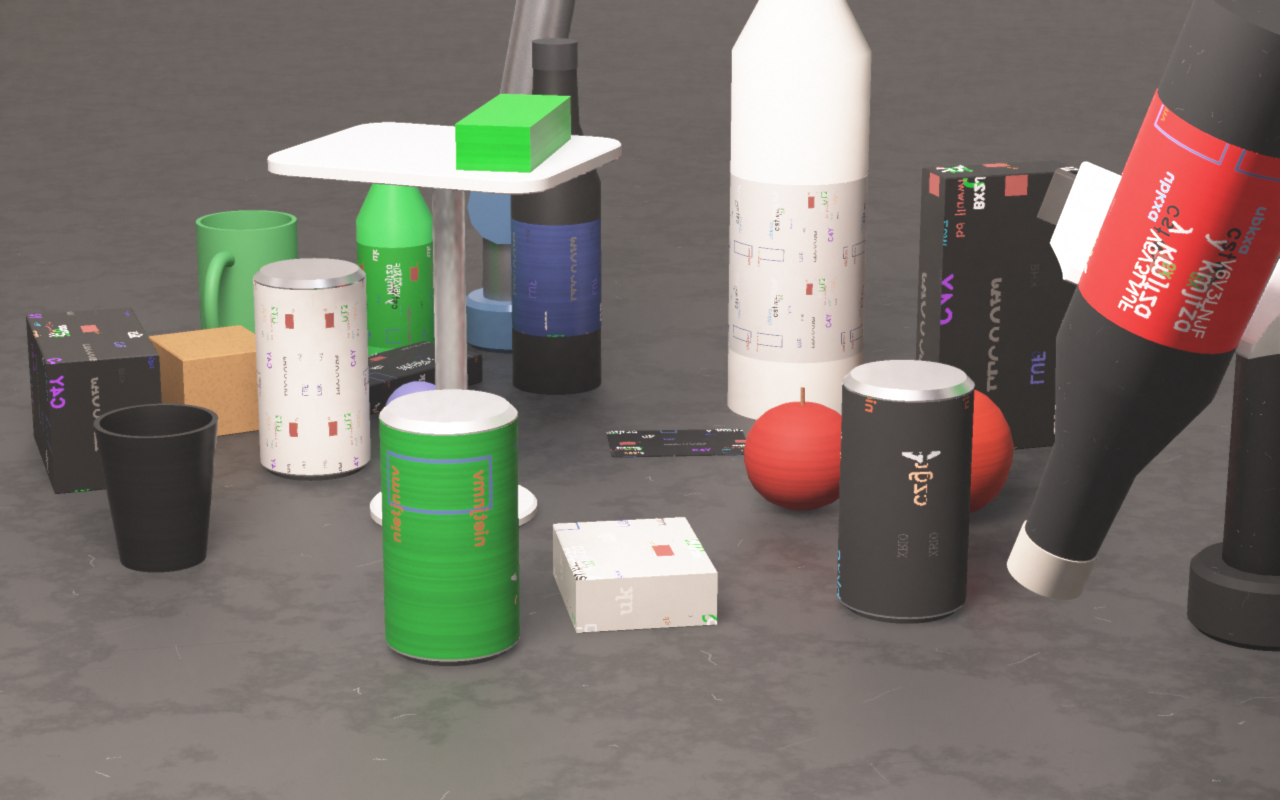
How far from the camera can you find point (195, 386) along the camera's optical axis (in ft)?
5.11

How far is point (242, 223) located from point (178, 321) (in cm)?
15.1

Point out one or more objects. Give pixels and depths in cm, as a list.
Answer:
- cup (159, 482): 131.4 cm

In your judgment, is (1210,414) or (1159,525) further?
(1210,414)

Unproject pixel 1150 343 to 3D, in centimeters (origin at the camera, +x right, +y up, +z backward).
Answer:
(17.6, 1.9, -86.6)

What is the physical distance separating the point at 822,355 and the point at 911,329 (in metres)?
0.26

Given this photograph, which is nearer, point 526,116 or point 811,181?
point 526,116

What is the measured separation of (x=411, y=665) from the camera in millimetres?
1208

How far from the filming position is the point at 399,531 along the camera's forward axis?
47.00 inches

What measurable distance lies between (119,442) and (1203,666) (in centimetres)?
56.2

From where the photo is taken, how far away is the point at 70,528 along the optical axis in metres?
1.40

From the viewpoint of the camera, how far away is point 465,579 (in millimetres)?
1192

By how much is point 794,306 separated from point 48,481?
47.1 centimetres

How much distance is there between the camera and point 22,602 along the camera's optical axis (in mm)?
1290

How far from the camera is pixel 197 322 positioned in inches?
73.11

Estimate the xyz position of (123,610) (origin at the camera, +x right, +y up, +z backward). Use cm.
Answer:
(-26.3, -10.7, -127.9)

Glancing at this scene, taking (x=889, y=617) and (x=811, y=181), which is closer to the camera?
(x=889, y=617)

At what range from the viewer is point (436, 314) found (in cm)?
139.3
